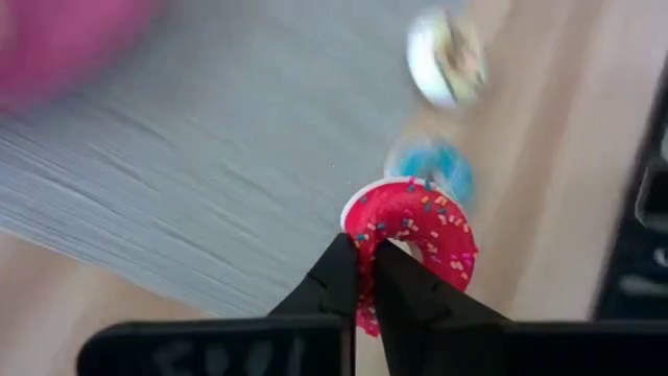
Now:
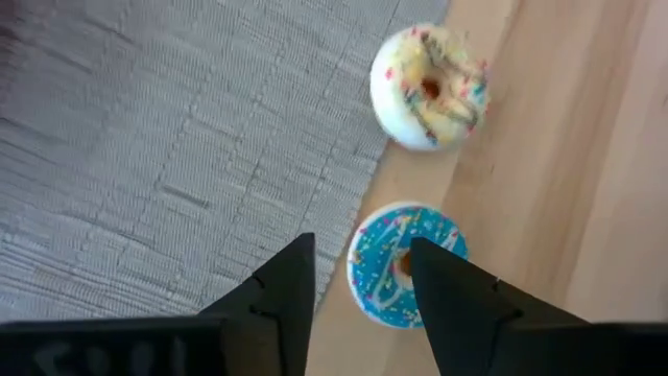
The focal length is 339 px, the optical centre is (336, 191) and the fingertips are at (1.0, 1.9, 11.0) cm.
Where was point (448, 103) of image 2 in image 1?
[464, 70]
